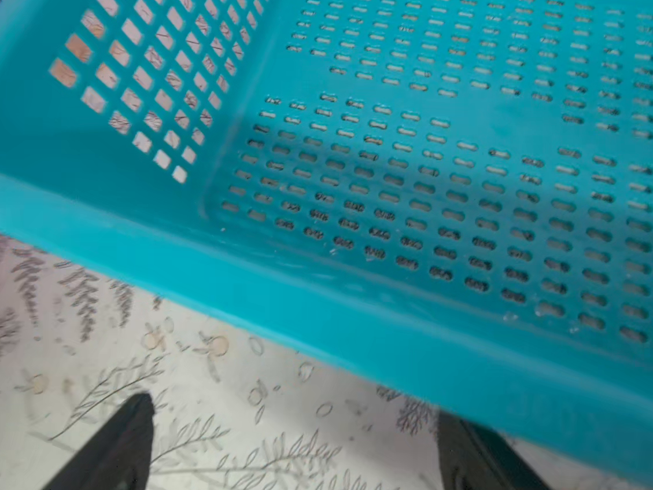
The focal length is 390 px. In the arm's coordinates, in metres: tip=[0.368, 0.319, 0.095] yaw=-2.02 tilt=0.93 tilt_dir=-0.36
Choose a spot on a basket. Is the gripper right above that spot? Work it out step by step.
Basket: at (107, 243)
Spot straight below the gripper: (315, 409)
Offset right in the picture ≈ -0.040 m
Offset up in the picture ≈ 0.034 m
Picture right, in the arm's axes = (cos(yaw), sin(yaw)) = (cos(-2.02), sin(-2.02)) = (-0.434, -0.901)
Picture up, in the arm's axes = (-sin(yaw), cos(yaw)) = (0.901, -0.434)
Move = offset right × picture right + offset up × picture up = -0.040 × (-0.434, -0.901) + 0.034 × (0.901, -0.434) = (0.048, 0.021) m
Goal = tip + move = (0.368, 0.319) + (0.048, 0.021) = (0.416, 0.340) m
Length of the move = √(0.048² + 0.021²) = 0.052 m
Lined up (within 0.02 m)? 0.052 ≥ 0.02, so no
